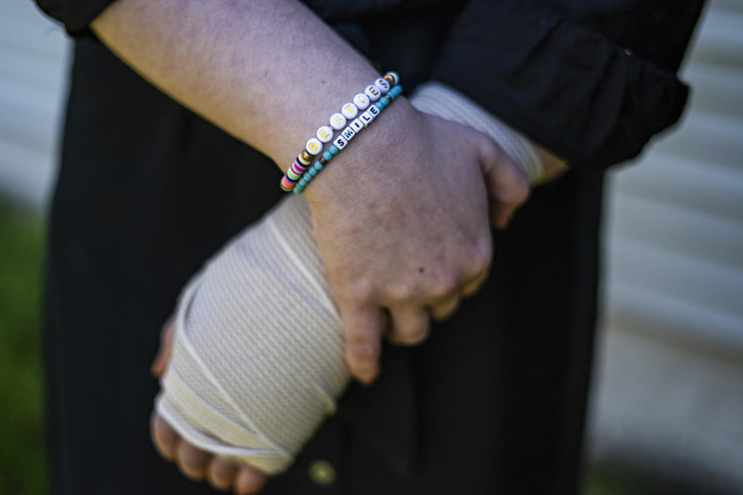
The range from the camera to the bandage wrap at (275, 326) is 16.5 in.
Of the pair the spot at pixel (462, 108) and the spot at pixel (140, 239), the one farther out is the spot at pixel (140, 239).
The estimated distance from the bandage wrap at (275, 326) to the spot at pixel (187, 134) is 4.8 in.
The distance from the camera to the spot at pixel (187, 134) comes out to 19.1 in.
